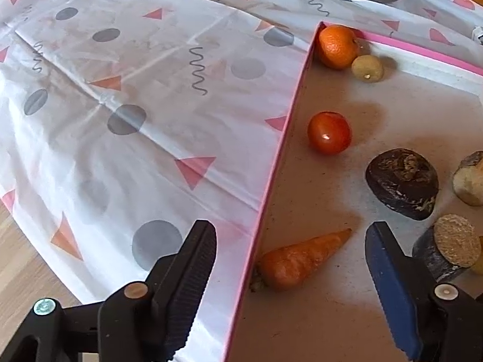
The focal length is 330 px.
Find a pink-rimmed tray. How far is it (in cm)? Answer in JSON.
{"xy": [313, 351], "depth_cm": 13.3}
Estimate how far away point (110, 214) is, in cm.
16.8
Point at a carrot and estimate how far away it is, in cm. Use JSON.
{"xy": [281, 270], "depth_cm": 14.0}
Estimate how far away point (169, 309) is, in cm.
6.8
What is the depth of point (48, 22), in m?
0.295
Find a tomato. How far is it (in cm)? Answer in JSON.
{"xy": [328, 132], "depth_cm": 20.1}
